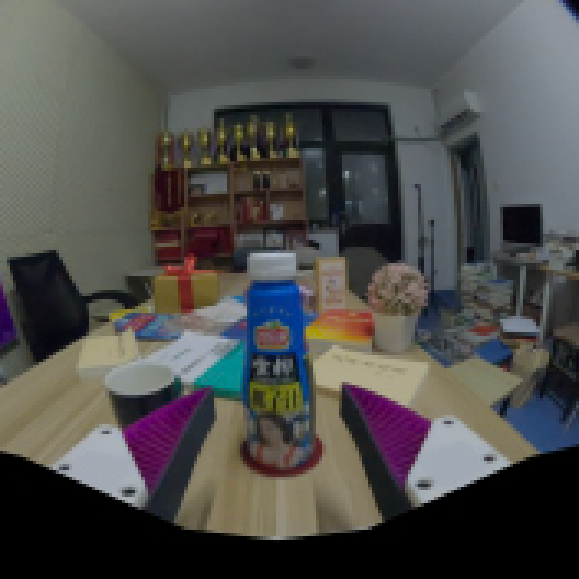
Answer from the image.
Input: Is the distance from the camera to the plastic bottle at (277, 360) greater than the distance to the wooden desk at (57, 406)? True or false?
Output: False
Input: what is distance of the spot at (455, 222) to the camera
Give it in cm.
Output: 349.2
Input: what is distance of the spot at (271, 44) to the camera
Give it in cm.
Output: 221.6
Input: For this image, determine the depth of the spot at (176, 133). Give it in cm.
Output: 320.0
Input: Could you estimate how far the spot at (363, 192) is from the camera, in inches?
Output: 137.1
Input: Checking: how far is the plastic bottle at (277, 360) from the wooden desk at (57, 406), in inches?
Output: 15.4
